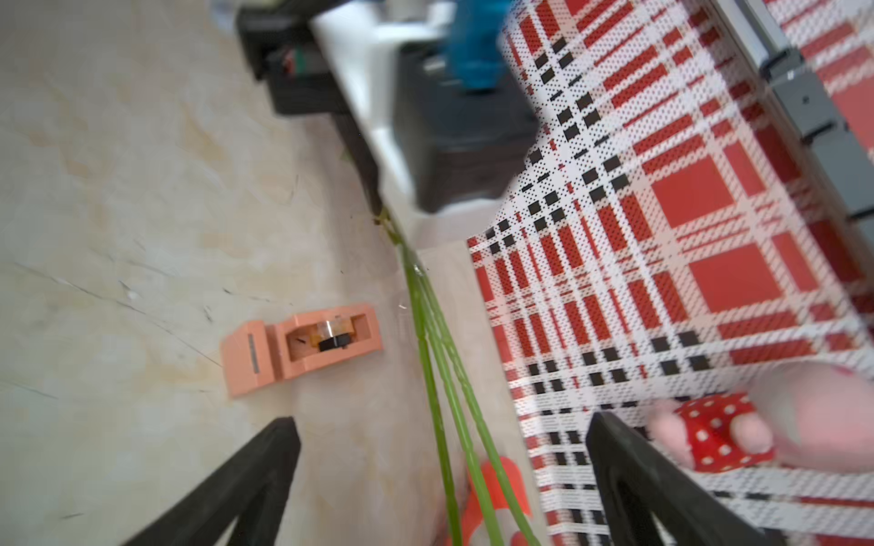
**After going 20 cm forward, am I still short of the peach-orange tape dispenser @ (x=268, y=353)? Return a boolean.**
False

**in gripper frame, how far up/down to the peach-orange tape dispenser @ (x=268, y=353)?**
5.9 cm down

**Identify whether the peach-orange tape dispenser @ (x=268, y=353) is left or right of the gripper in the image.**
left

